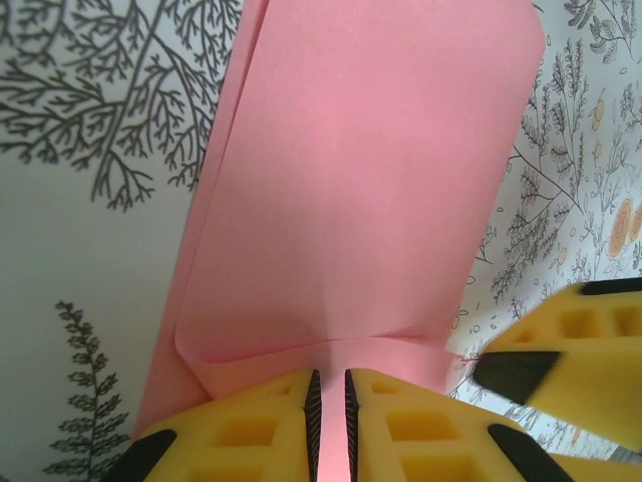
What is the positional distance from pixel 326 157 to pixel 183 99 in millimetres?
31

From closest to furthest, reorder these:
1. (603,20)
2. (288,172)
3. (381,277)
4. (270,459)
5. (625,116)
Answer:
(270,459) → (288,172) → (381,277) → (603,20) → (625,116)

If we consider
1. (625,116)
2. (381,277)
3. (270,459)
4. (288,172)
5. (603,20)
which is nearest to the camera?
(270,459)

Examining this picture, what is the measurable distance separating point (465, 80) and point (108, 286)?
102 millimetres

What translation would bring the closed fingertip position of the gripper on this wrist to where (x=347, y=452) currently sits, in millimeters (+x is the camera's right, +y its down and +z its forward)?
(5, 25, 16)

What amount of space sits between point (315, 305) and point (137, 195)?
0.046 m

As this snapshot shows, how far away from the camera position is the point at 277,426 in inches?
2.54

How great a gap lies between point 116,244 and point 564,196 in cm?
18.2

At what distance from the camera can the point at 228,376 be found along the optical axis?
78 millimetres

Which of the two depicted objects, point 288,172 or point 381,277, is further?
point 381,277

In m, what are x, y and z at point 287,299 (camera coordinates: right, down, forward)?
(-0.008, 0.013, 0.084)

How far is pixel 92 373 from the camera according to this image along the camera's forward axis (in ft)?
0.203

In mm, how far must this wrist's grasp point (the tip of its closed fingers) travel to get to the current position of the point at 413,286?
38

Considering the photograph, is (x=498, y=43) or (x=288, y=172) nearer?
(x=288, y=172)

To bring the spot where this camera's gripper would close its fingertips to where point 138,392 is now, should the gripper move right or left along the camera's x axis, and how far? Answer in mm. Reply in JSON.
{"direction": "left", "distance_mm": 34}

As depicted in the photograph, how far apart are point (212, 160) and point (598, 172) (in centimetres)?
20.8

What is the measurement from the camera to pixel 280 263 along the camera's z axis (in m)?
0.081

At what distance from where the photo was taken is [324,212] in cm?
8.6

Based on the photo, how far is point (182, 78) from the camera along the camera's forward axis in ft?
0.200

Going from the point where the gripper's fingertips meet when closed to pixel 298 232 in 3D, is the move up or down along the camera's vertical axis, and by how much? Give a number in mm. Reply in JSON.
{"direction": "up", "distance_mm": 36}

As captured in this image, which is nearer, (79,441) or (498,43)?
(79,441)

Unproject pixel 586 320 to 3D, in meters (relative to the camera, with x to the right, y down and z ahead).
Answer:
(0.077, 0.023, 0.113)

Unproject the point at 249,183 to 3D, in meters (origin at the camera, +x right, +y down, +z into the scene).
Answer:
(-0.014, -0.011, 0.072)

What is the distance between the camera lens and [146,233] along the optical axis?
0.206 ft

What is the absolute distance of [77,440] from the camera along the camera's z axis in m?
0.062

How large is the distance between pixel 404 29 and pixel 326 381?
8.6cm

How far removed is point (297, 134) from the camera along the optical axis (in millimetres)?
77
